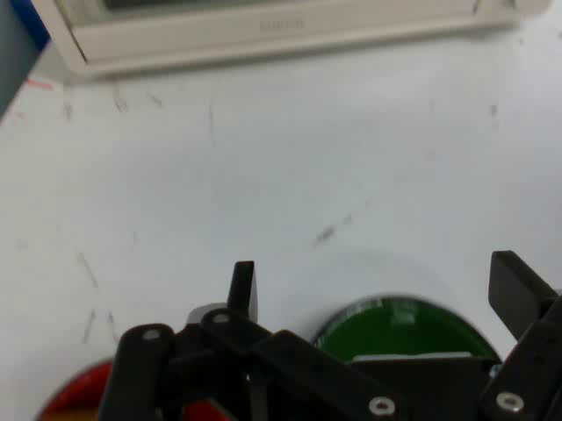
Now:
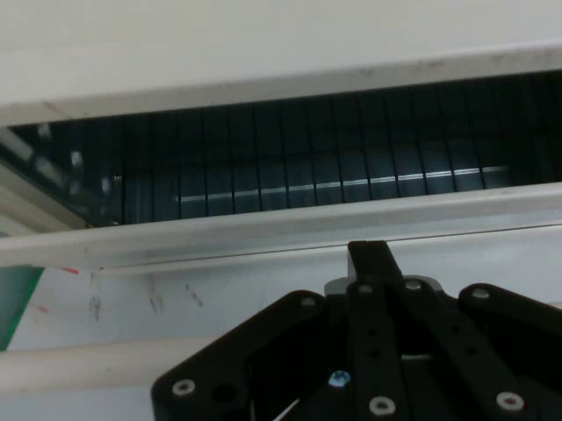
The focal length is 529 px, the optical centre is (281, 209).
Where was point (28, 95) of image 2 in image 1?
out of view
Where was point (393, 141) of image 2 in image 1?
out of view
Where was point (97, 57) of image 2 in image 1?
out of view
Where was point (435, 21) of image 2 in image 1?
out of view
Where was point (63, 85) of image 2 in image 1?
out of view
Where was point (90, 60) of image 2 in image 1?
out of view
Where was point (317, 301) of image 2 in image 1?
on the gripper
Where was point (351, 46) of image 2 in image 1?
out of view
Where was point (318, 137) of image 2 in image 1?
out of view
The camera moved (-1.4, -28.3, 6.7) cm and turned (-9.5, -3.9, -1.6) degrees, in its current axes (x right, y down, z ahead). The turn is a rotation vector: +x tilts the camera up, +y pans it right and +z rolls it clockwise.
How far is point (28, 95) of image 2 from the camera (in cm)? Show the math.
Same point in image 1: out of view, so can't triangulate
Depth: about 19.2 cm
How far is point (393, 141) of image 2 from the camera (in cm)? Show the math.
Same point in image 1: out of view, so can't triangulate
Depth: about 50.0 cm
